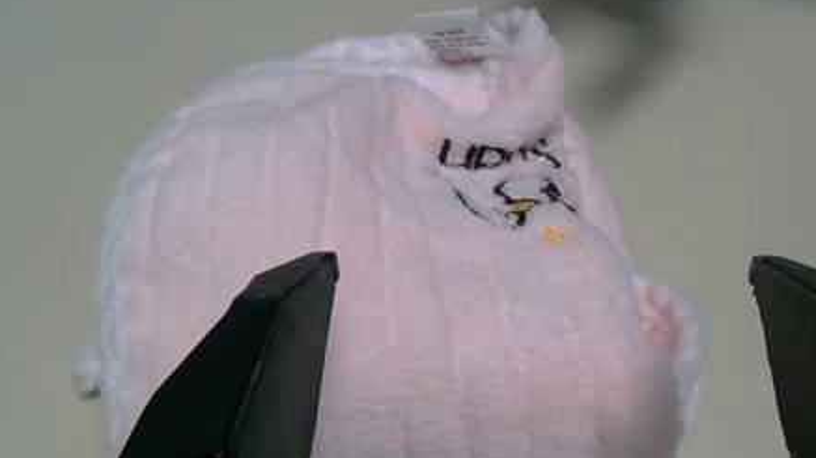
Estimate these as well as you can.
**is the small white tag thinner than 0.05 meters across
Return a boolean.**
true

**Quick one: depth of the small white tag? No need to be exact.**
around 0.25 meters

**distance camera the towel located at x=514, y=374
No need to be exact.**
around 0.16 meters

